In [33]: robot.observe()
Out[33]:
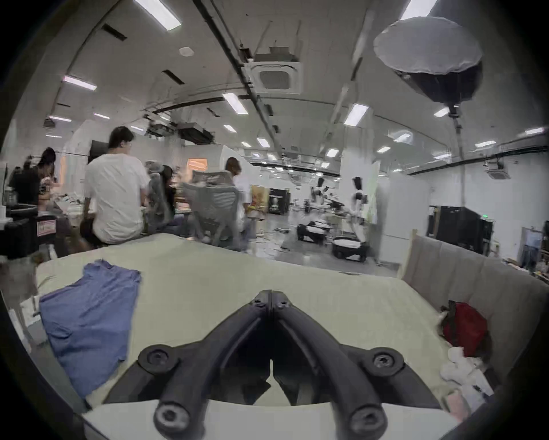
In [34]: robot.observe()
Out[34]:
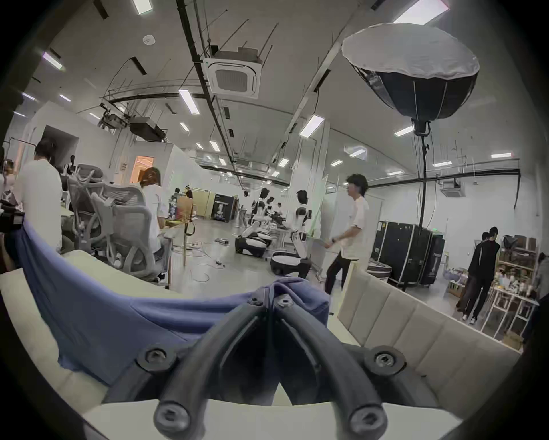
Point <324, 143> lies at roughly 5.5m from the camera.
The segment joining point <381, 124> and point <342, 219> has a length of 4.3m.
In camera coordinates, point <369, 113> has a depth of 3.9m.
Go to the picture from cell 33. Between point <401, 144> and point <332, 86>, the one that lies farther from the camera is point <401, 144>.
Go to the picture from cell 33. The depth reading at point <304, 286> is 0.8m.
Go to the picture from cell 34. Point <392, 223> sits 3.4m from the camera.
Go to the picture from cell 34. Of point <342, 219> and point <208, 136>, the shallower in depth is point <342, 219>.
